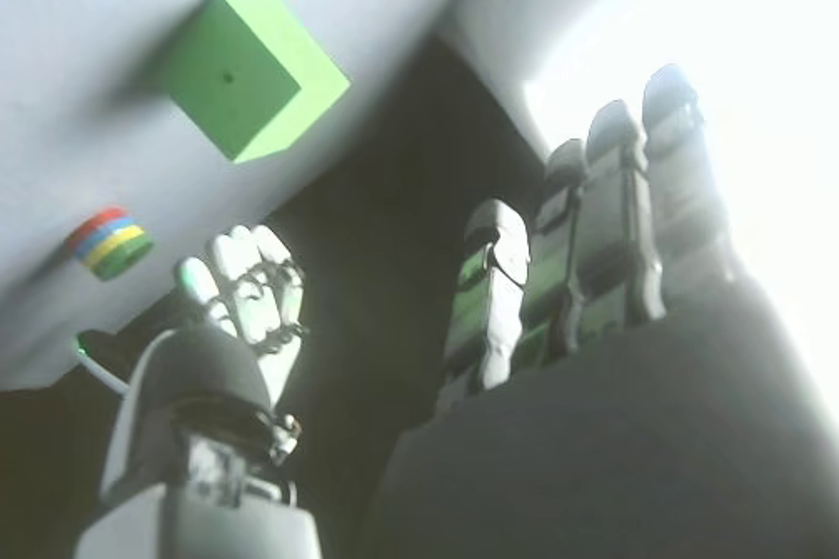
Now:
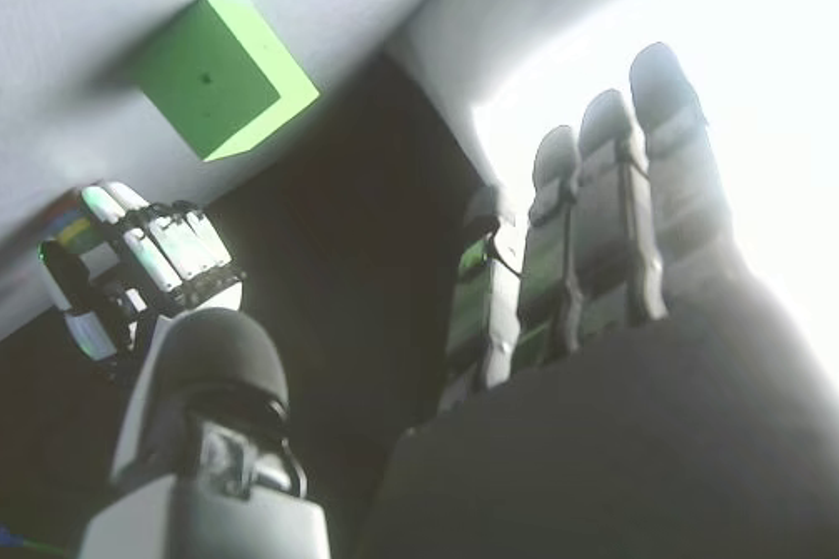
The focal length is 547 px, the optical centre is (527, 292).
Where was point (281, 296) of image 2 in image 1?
[348, 290]
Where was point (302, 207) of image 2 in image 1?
[364, 201]
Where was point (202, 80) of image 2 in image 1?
[224, 79]
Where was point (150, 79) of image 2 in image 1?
[174, 83]
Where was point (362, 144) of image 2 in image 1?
[419, 134]
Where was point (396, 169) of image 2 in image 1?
[453, 157]
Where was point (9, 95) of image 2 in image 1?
[32, 112]
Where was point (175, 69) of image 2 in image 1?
[198, 70]
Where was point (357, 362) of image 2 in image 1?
[424, 354]
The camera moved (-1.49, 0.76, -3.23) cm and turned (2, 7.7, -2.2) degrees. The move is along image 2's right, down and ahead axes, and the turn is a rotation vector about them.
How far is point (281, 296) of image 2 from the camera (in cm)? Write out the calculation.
In image 1: (348, 290)
Lens distortion: small
Without the rotation = (348, 290) rotated by (-2, -7.7, 2.2) degrees = (262, 301)
Disparity in x = 262 - 281 = -19 px
Pixels from centre = 262 - 527 = -265 px
Depth = (focal length · move right - pixels from centre · move ahead) / disparity = (547 · (-1.49) - (-265) · (-3.23)) / (-19) = (-815.03 - 855.95) / (-19) = -1670.98 / (-19) = 87.9 cm
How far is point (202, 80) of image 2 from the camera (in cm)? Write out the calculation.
In image 1: (224, 79)
Lens distortion: small
Without the rotation = (224, 79) rotated by (-2, -7.7, 2.2) degrees = (134, 69)
Disparity in x = 134 - 202 = -68 px
Pixels from centre = 134 - 527 = -393 px
Depth = (focal length · move right - pixels from centre · move ahead) / disparity = (547 · (-1.49) - (-393) · (-3.23)) / (-68) = (-815.03 - 1269.39) / (-68) = -2084.42 / (-68) = 30.7 cm
